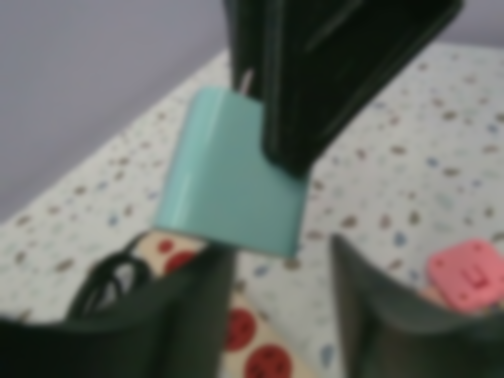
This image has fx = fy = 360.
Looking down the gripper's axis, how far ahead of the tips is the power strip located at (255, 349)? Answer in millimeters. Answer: 10 mm
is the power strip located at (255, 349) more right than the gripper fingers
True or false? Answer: false
